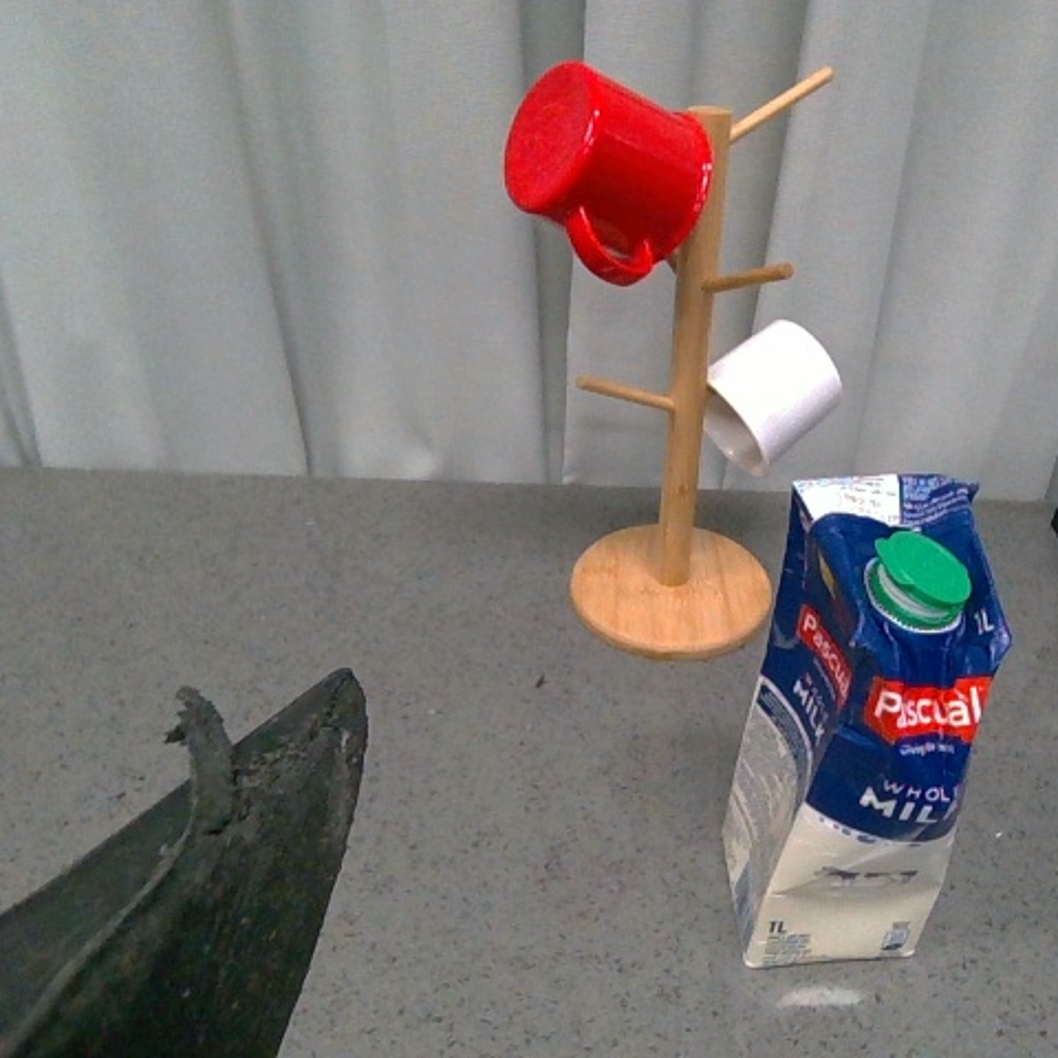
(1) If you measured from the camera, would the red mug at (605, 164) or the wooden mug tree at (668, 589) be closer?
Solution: The red mug
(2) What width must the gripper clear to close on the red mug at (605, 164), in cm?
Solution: 9.1 centimeters
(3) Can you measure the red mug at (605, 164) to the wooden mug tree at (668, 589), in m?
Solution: 0.271 meters
